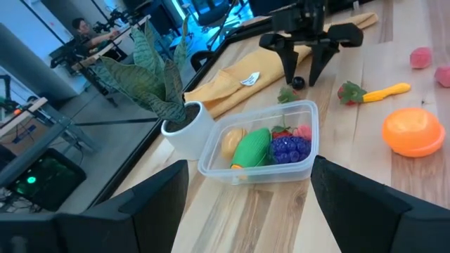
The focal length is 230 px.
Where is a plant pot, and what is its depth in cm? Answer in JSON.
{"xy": [188, 139], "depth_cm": 41.0}
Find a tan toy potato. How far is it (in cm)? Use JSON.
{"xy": [232, 139], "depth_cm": 37.2}
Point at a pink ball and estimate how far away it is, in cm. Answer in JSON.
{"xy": [420, 58], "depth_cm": 33.4}
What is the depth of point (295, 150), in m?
0.30
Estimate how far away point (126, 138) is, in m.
2.80
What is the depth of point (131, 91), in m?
0.33
